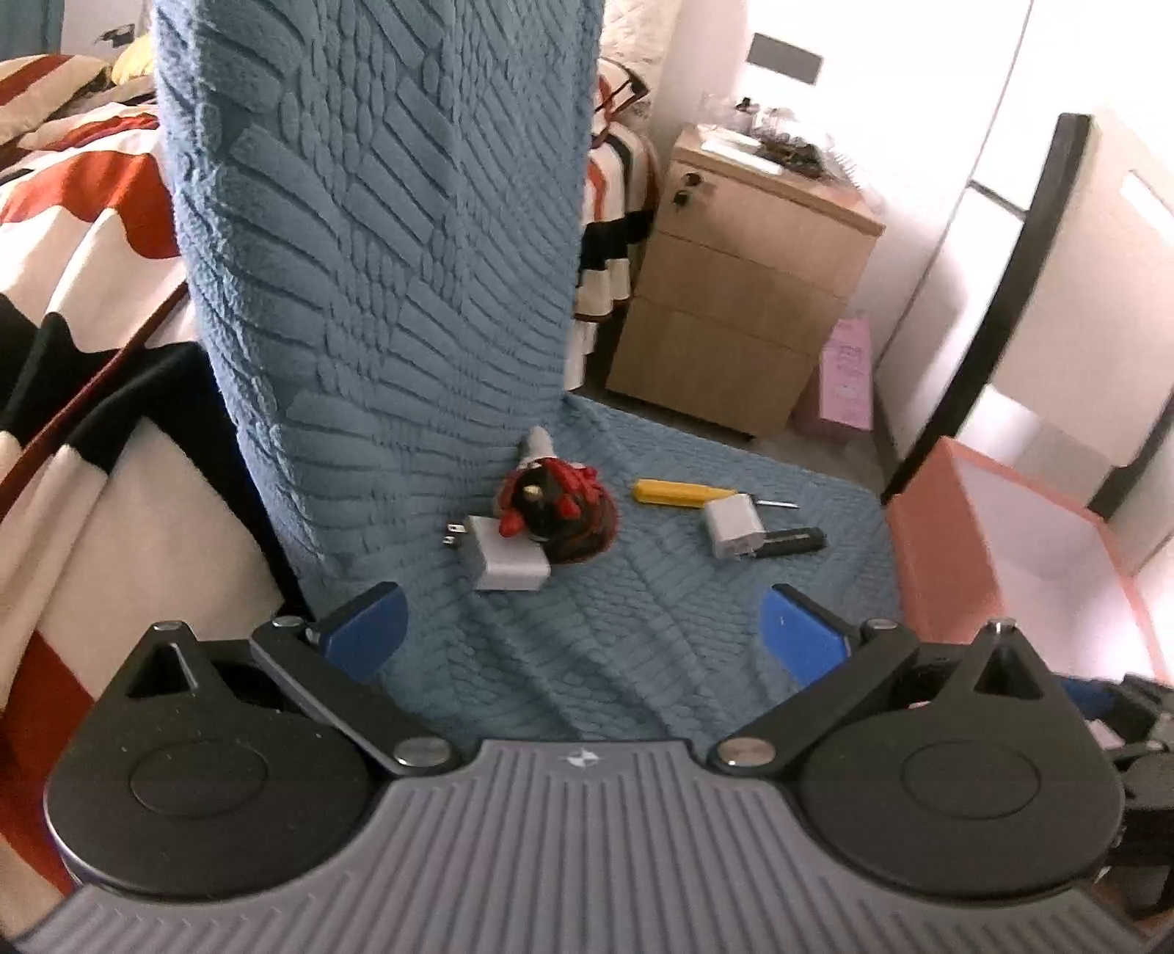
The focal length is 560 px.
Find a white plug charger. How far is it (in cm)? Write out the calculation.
Position in the image: (503, 562)
Edge pixels: (461, 553), (544, 553)
Size in the image = 544 - 461 = 83 px
True size ≈ 5.7 cm
Depth = focal length · true size / size in the image = 560 · 5.7 / 83 = 38.5 cm
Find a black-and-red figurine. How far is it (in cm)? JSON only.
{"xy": [558, 503], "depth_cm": 33.8}
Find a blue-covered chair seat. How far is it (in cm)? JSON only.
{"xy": [588, 624], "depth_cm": 37.8}
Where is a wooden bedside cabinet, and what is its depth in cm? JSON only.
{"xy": [742, 294], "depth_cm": 96.6}
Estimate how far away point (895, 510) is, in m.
0.52
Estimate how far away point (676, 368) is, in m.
1.10
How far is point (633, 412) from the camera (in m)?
1.18
